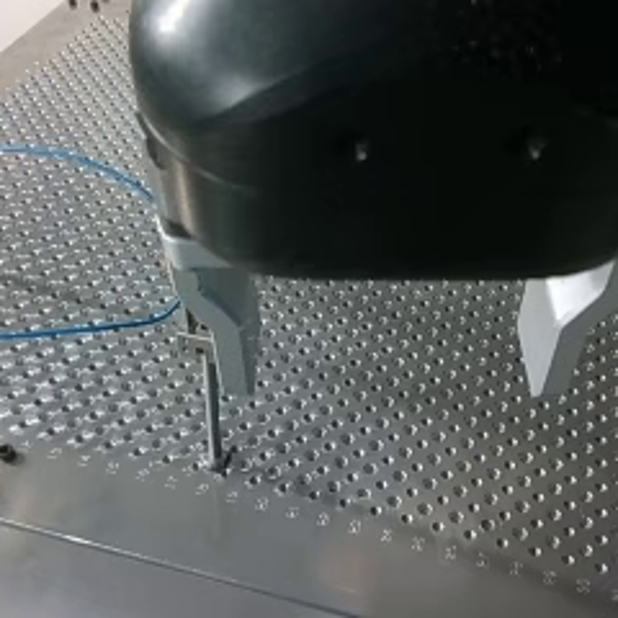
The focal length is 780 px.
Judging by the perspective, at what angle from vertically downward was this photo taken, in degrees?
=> 47
